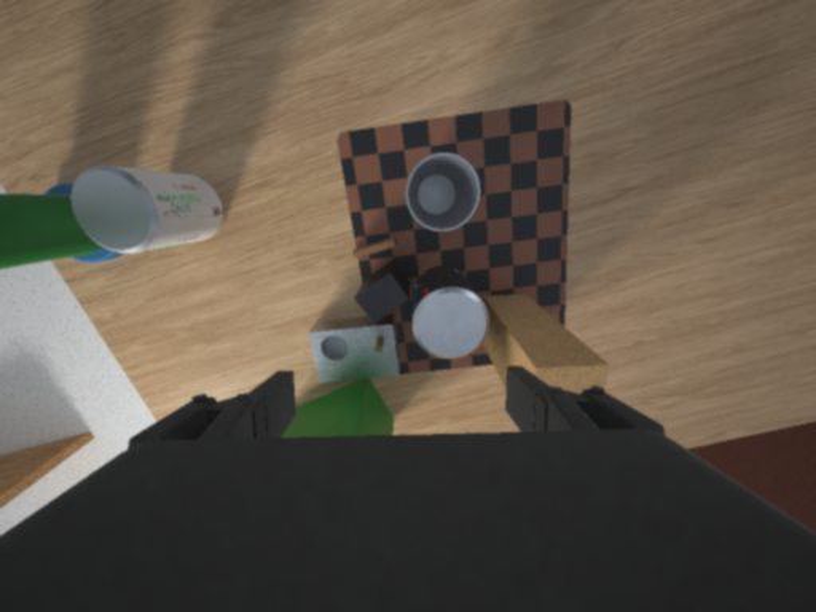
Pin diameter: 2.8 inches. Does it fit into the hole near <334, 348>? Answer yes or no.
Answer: no
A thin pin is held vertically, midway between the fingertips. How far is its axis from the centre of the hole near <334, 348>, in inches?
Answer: 5.0 inches
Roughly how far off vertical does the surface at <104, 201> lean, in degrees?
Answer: 90 deg
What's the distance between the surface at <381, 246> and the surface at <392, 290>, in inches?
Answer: 2.7 inches
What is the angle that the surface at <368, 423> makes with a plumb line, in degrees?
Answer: 0 deg
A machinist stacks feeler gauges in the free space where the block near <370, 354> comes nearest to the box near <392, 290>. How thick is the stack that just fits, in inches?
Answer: 0.8 inches
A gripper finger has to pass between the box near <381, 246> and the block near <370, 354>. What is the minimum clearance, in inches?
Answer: 3.2 inches
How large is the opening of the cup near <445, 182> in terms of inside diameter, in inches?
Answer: 2.5 inches
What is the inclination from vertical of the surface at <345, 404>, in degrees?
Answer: 0 deg
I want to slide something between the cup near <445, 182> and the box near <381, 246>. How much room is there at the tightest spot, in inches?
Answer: 1.6 inches
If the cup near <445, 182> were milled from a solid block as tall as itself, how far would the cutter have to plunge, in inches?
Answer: 3.1 inches
